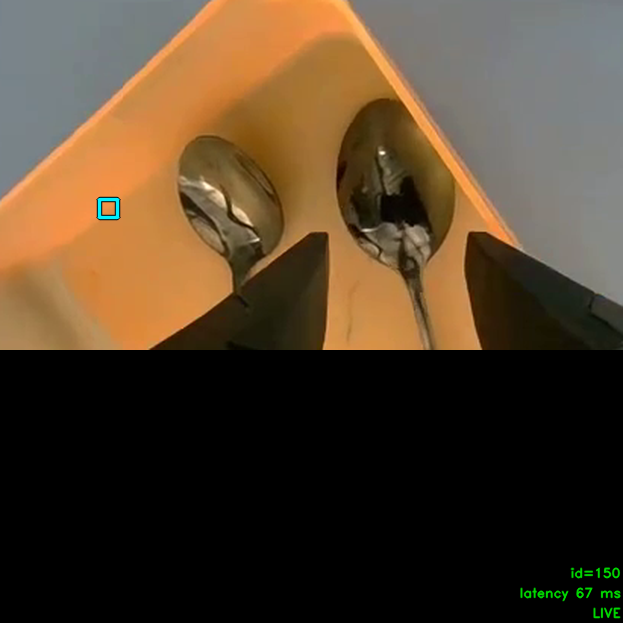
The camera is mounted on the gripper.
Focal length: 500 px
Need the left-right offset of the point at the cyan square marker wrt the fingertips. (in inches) 4.4 inches to the left
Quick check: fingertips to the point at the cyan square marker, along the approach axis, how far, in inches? 3.3 inches
